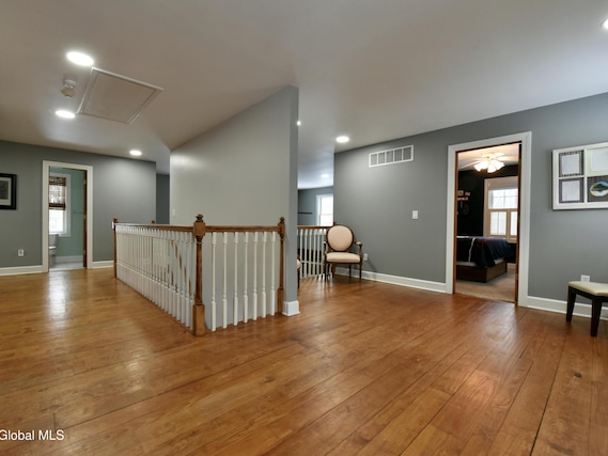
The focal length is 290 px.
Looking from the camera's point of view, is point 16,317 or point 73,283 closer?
point 16,317

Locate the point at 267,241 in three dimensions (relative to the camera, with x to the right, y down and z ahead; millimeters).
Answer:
(-367, 137, 2829)

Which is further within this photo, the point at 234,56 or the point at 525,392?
the point at 234,56

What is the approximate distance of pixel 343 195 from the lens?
5.24m

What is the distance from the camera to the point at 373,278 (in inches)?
189

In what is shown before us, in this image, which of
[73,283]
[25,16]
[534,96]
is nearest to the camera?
[25,16]

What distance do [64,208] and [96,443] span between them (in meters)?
7.45

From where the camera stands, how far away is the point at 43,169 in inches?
201

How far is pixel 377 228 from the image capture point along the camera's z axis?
476cm

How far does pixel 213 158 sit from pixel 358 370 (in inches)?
131

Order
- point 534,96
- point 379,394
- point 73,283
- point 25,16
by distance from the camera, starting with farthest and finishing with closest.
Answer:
point 73,283, point 534,96, point 25,16, point 379,394

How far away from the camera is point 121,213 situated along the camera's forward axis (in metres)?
5.97

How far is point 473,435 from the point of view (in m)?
1.26

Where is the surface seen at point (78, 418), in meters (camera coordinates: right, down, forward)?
(-1.05, 0.88, 1.29)

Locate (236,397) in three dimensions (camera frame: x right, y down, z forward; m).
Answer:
(-0.36, 0.89, 1.48)

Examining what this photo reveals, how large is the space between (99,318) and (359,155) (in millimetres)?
4325

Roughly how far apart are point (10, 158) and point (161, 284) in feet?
14.5

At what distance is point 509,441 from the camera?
123cm

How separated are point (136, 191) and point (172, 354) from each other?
529 cm

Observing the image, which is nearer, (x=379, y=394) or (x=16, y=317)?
(x=379, y=394)

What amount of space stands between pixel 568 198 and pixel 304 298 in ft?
10.1

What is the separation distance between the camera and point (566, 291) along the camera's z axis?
10.3ft

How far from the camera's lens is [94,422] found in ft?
4.15
